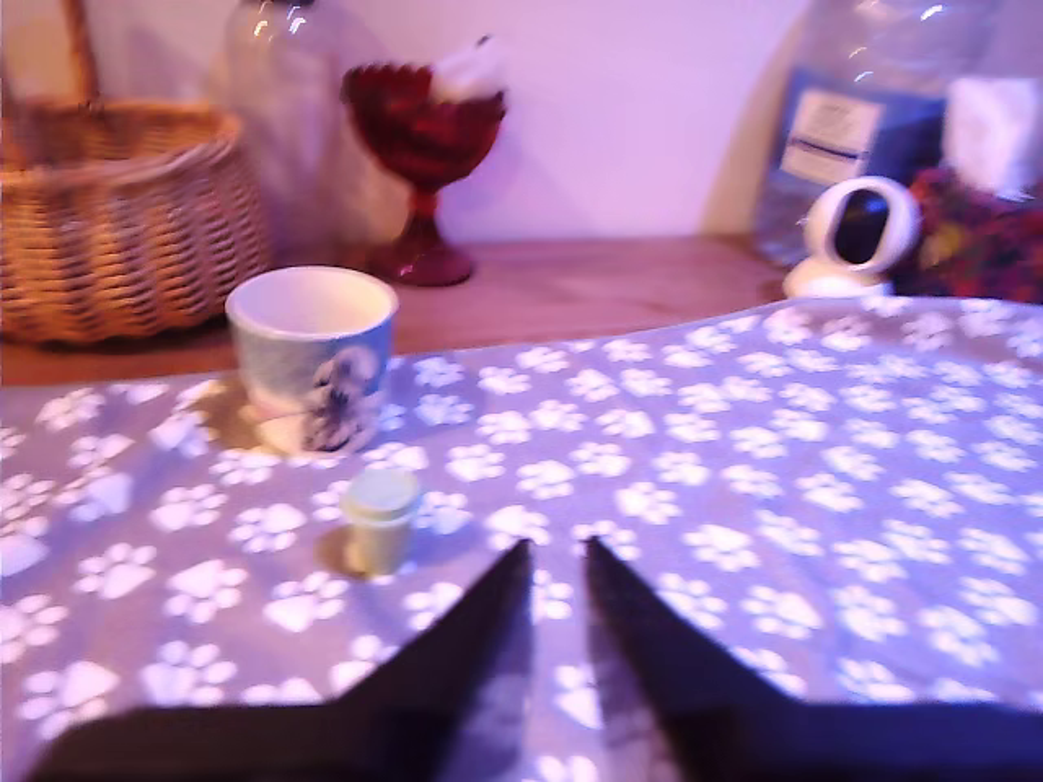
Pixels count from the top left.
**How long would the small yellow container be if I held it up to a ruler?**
About 1.9 inches.

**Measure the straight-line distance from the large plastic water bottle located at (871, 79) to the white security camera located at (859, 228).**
About 5.8 inches.

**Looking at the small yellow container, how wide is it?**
About 1.0 inches.

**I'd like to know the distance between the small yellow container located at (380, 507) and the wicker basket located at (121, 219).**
About 9.7 inches.

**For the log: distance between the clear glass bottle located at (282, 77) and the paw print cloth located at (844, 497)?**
About 19.8 inches.

